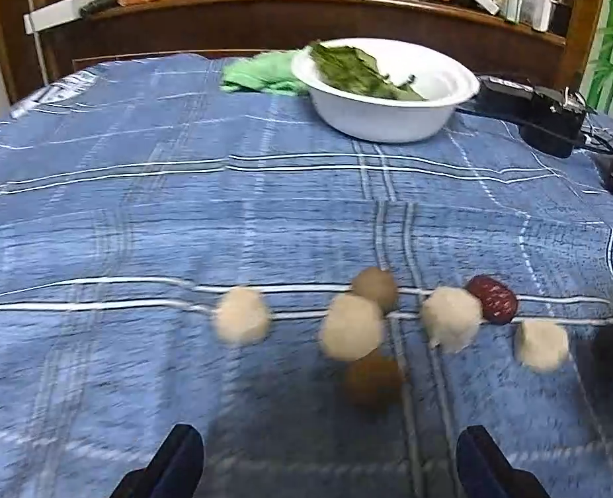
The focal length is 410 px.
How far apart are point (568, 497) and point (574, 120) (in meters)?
0.318

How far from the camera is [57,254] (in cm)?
20.0

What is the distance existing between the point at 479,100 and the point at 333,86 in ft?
0.567

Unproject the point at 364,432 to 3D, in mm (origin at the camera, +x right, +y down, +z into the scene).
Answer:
(20, 64, 132)

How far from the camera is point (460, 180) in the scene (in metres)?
0.270

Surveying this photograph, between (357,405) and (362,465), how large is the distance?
2.3 cm

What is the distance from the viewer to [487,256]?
0.670 ft

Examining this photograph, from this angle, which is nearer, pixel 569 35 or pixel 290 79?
pixel 290 79

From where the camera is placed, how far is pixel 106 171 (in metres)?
0.276

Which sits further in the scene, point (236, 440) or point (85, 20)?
point (85, 20)

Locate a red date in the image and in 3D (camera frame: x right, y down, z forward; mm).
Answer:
(494, 298), at (84, 20, 168)

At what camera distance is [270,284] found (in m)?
0.184

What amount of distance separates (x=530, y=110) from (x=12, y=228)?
42.6 cm

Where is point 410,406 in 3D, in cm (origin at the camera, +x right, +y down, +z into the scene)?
(3.9, 5.8, 14.0)

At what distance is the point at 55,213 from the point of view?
23.5cm

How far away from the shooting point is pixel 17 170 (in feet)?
0.965

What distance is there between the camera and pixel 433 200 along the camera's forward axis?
9.76 inches

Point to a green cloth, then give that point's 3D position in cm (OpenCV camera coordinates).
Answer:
[262, 73], at (-4.6, -18.4, 39.8)

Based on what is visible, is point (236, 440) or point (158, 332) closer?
point (236, 440)
